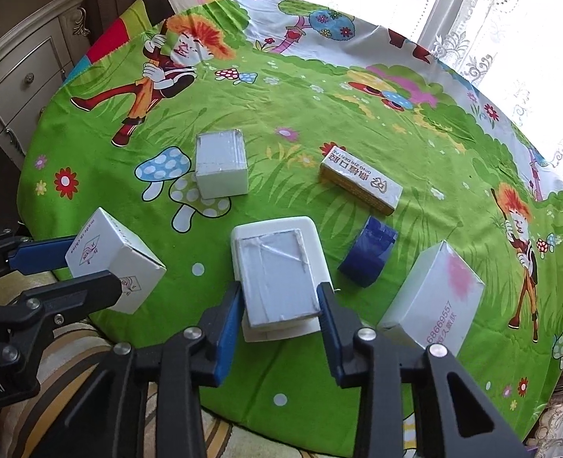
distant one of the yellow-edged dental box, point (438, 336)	the yellow-edged dental box
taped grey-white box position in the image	(277, 275)
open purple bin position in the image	no open purple bin visible
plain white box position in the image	(222, 166)
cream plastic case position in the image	(315, 249)
